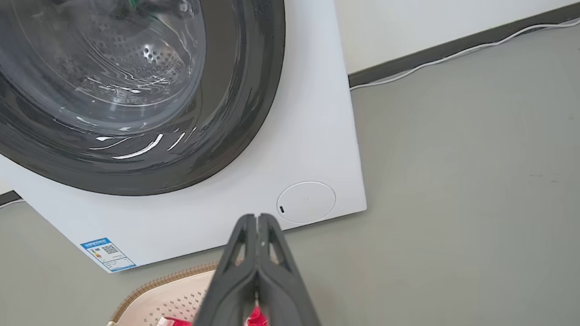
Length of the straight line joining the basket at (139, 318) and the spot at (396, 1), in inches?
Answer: Somewhere around 38.7in.
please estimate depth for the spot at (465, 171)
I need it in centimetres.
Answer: Its depth is about 64.7cm.
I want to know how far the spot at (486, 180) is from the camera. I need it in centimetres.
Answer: It's about 61.4cm away.
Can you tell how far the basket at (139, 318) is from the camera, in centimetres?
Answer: Approximately 45.4cm.
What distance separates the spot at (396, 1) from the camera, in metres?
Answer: Looks like 0.938m.
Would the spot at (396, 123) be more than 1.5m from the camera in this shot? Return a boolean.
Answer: false
